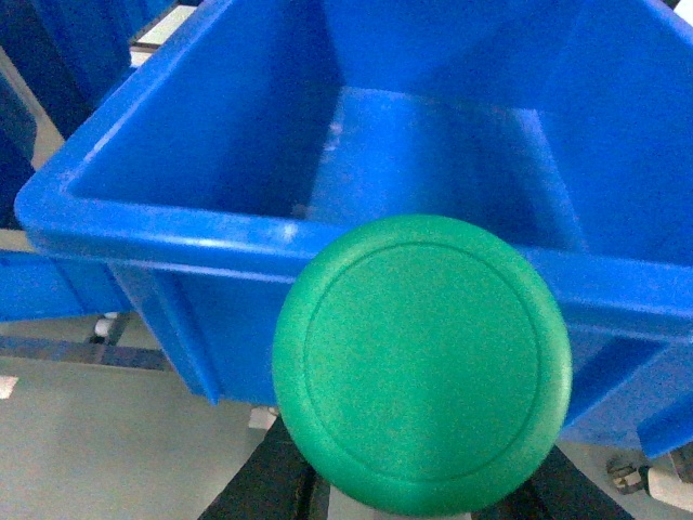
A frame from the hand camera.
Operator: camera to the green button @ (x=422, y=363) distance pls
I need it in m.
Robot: I'd estimate 0.063 meters.
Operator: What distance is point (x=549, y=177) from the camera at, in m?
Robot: About 0.477 meters from the camera.
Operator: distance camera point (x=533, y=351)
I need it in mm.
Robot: It's about 62 millimeters away.
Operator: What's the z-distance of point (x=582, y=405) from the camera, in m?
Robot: It's about 0.203 meters away.
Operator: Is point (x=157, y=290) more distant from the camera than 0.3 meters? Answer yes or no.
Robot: No
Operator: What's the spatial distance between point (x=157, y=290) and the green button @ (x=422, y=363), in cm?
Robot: It's about 13.5 centimeters.
